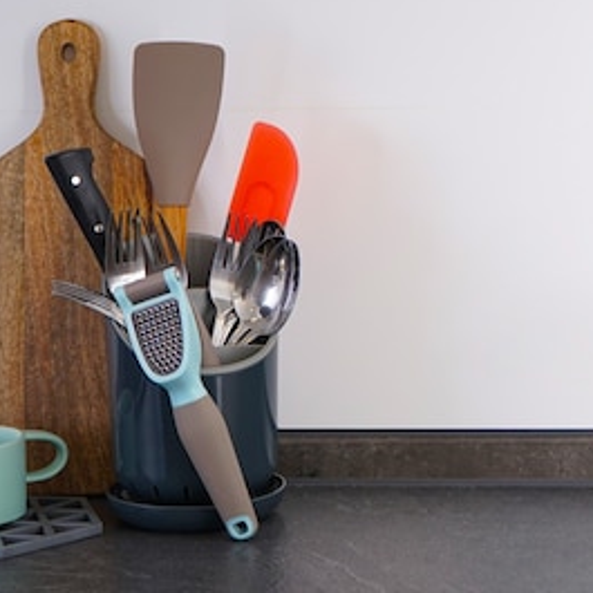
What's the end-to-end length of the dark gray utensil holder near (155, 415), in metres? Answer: Somewhere around 0.18 m.
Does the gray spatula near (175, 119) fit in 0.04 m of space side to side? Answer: No.
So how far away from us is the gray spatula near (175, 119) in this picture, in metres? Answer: 1.73 m from the camera.
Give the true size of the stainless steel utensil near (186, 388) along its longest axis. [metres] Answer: close to 0.18 m
